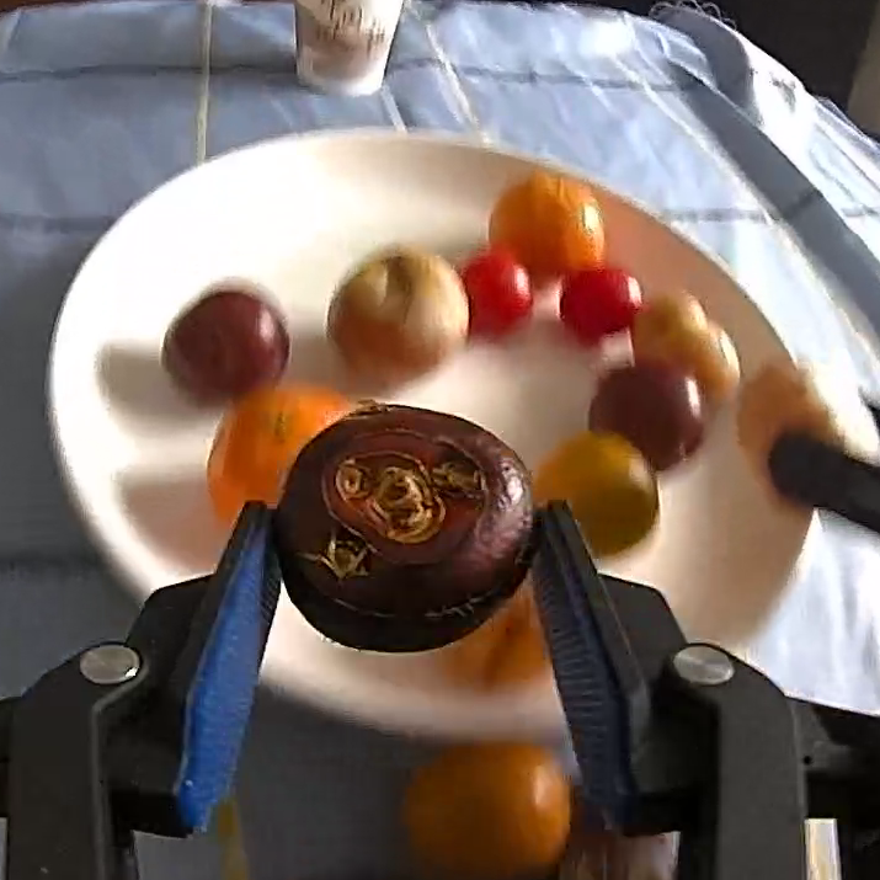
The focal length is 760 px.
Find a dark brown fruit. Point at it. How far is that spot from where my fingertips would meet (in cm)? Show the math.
Where the fingertips would meet: at (402, 534), depth: about 13.1 cm
Dark brown fruit: at (406, 542), depth: about 11.0 cm
Forward = object depth - fingertip depth = 11.0 - 13.1 = -2.1 cm
Right of the fingertips: about 0.1 cm
Down from the fingertips: about -0.4 cm
Distance = sqrt(forward^2 + right^2 + down^2) = sqrt((-2.1)^2 + 0.1^2 + (-0.4)^2) = 2.1 cm
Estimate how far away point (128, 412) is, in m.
0.225
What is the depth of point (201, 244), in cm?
28.1
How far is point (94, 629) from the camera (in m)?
0.187
